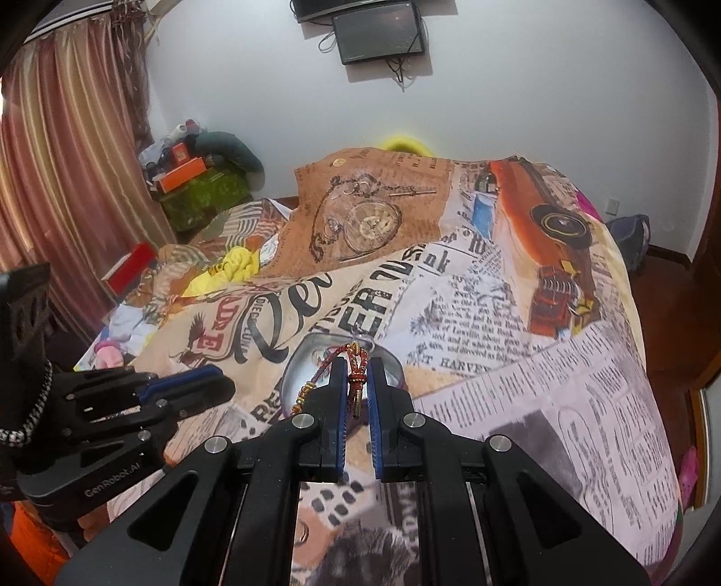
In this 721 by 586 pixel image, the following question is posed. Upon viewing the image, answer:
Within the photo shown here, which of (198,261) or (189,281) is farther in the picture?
(198,261)

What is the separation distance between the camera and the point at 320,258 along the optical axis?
0.59 m

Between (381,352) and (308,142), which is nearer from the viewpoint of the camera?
(381,352)

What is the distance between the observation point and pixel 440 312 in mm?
293

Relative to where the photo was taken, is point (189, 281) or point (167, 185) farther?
point (167, 185)

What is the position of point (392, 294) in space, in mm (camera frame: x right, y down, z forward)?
(48, -5, 318)

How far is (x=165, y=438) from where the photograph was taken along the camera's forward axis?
0.312ft

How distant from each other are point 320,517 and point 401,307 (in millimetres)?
227

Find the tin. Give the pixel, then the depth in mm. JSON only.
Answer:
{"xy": [300, 360], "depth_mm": 242}

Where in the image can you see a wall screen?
(381,32)

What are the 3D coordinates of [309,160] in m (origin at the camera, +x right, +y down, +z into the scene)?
(-0.241, -0.802, 1.479)

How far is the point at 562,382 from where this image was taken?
0.626 feet

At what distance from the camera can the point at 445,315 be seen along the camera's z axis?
0.29 metres

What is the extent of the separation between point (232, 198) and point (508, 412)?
5.916 ft

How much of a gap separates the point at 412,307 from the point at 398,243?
0.23 m

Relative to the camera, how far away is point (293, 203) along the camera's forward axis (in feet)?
3.29

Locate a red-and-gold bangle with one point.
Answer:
(358, 378)

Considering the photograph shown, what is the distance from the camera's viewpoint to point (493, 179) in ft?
2.02

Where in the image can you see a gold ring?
[305,531]

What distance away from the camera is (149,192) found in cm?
137.4

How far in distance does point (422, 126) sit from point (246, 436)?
1.42 meters
